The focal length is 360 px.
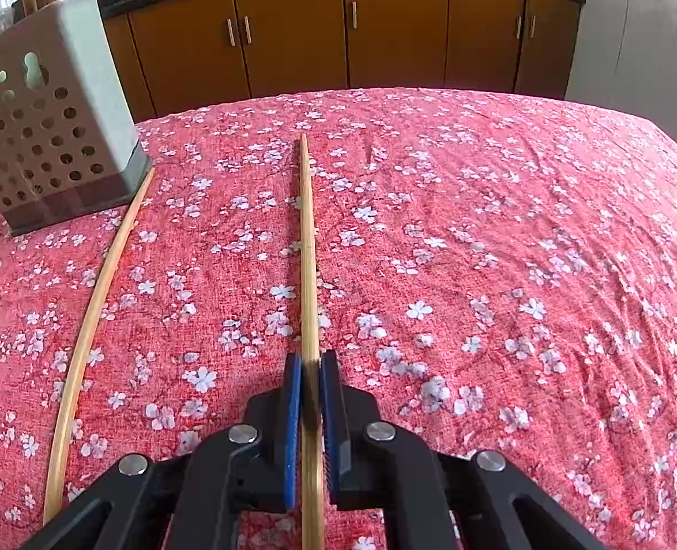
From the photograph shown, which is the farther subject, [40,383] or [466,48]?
[466,48]

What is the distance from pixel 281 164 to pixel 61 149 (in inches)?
5.85

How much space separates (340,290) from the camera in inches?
6.21

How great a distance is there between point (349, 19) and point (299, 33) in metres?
0.192

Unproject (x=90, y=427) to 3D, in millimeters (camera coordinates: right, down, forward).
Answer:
(-101, 64, 111)

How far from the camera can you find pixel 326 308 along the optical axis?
151 mm

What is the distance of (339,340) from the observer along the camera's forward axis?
14.1 cm

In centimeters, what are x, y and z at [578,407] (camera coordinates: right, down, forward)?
(10.0, 5.4, 11.4)

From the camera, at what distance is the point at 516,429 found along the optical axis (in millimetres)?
113

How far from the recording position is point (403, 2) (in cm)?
102.4

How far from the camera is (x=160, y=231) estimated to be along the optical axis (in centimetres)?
18.6

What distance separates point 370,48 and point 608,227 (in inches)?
50.29

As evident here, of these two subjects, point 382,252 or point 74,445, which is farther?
point 382,252

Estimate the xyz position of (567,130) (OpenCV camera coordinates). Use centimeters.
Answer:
(23.1, -14.2, 28.1)

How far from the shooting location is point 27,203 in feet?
0.594

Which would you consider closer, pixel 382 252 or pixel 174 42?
pixel 382 252

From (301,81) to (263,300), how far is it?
130.6cm

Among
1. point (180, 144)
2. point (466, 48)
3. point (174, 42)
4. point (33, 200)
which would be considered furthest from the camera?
point (466, 48)

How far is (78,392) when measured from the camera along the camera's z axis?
120 millimetres

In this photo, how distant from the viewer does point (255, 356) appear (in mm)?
137

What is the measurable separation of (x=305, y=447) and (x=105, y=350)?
4.01 inches

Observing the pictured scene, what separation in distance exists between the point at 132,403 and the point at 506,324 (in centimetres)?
16.1

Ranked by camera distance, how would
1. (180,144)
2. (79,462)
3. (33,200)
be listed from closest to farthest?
(79,462) → (33,200) → (180,144)
